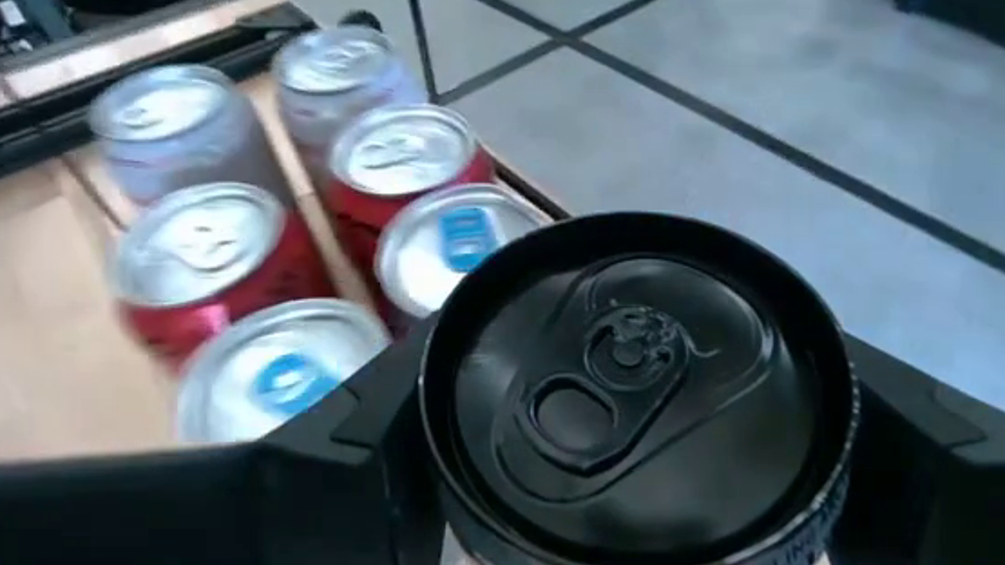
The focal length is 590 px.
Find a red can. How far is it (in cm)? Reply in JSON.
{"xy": [406, 149], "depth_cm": 22.2}
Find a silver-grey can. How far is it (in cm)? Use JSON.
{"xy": [174, 120], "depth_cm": 24.2}
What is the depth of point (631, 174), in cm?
175.0
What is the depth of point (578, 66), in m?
2.17
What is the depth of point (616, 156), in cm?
181.2
